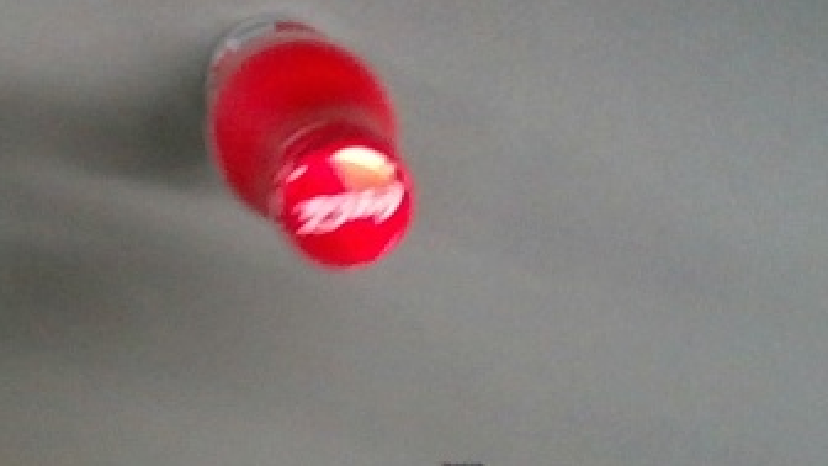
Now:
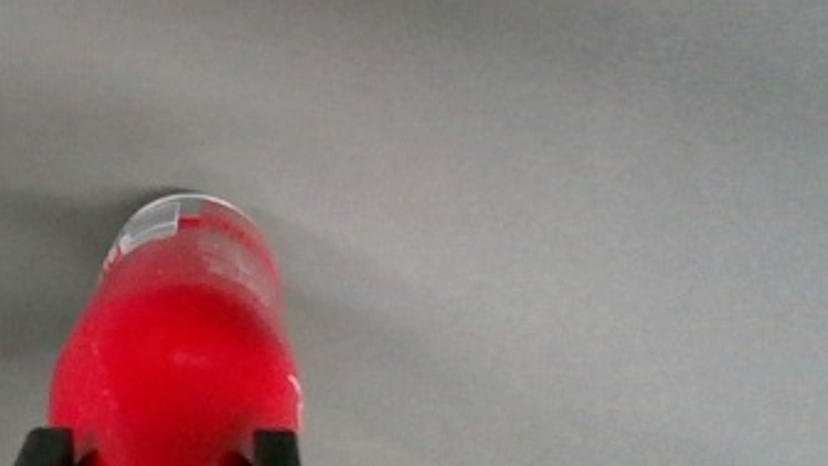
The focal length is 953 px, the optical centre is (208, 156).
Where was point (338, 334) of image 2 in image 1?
hidden
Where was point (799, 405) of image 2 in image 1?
[751, 184]
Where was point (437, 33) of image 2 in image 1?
out of view
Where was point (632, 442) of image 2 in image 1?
[609, 223]
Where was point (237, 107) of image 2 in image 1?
out of view
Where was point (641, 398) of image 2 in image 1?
[616, 184]
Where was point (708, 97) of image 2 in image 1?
out of view
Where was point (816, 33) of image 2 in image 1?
out of view
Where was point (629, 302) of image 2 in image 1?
[603, 98]
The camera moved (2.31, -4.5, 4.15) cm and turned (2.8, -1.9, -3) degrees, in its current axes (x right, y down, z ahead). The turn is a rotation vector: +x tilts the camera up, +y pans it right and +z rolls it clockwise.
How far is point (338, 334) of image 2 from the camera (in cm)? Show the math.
Match in image 1: hidden, so can't triangulate
Depth ≈ 31.5 cm
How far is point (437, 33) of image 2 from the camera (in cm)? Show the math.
Match in image 1: out of view, so can't triangulate
Depth ≈ 30.0 cm
